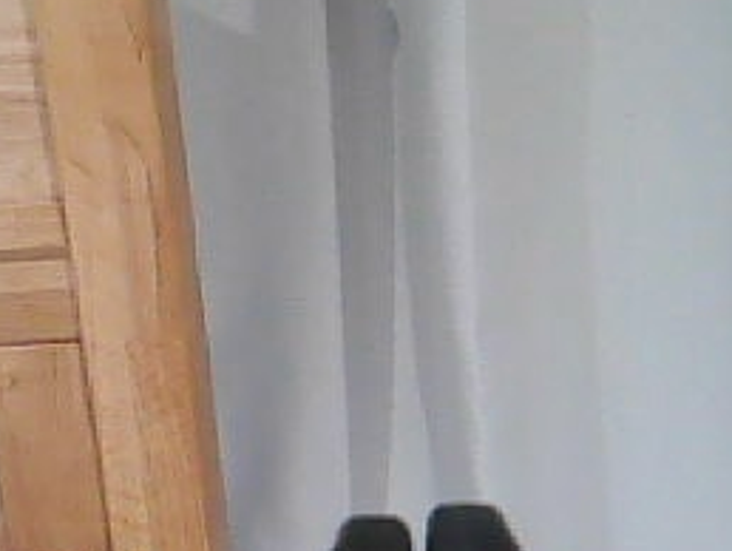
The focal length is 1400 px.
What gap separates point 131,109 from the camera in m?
0.789

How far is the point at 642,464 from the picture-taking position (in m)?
0.944

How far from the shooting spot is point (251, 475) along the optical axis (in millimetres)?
972

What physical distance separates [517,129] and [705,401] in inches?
8.81

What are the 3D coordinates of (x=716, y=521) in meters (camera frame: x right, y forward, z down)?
(0.237, 0.945, 0.166)

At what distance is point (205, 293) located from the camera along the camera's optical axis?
0.943 metres

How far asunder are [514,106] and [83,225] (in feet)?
0.902

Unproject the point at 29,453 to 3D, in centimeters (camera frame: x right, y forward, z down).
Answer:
(-20.3, 86.3, 10.8)

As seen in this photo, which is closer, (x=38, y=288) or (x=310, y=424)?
(x=38, y=288)

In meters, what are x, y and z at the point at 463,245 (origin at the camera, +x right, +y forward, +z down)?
(0.061, 0.861, -0.018)

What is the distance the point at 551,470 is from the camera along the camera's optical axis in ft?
3.055

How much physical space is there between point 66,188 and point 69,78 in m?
0.109

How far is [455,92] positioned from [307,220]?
0.518 feet

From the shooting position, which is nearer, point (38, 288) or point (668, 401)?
point (38, 288)

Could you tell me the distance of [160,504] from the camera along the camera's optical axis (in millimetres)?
857

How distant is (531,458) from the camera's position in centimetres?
91.9

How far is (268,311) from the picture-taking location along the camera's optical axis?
95.8 cm

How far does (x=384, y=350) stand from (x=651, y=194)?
0.207m

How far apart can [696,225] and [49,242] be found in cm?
40.6

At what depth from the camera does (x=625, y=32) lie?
88.4 centimetres
